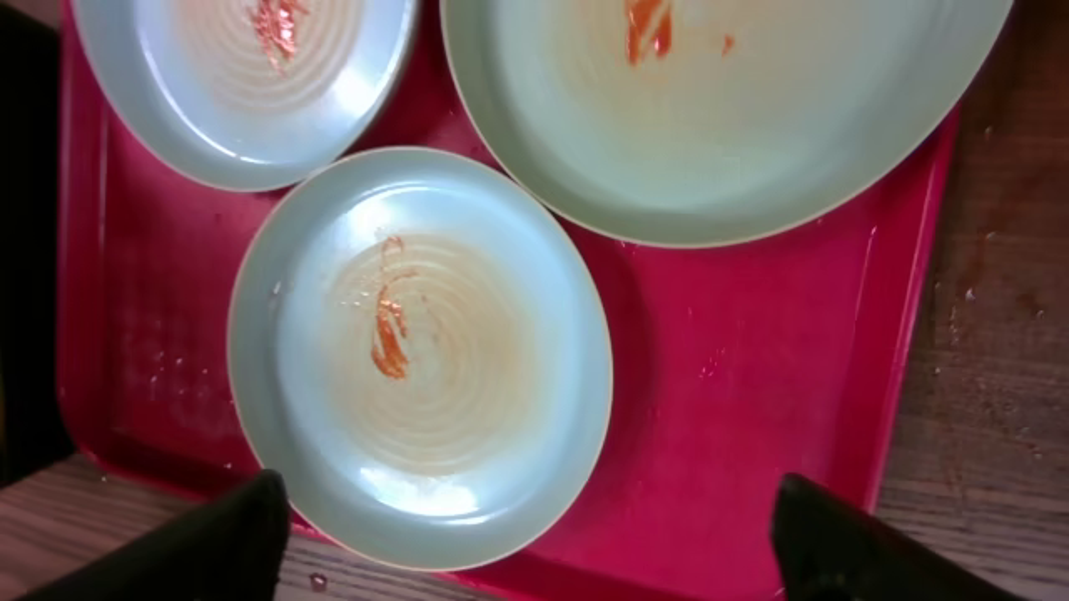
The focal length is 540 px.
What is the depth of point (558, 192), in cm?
21.4
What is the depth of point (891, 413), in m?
0.186
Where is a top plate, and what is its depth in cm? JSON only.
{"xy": [692, 119], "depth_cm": 20.4}
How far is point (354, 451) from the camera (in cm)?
26.1
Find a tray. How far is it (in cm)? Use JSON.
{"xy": [762, 326], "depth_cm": 21.1}
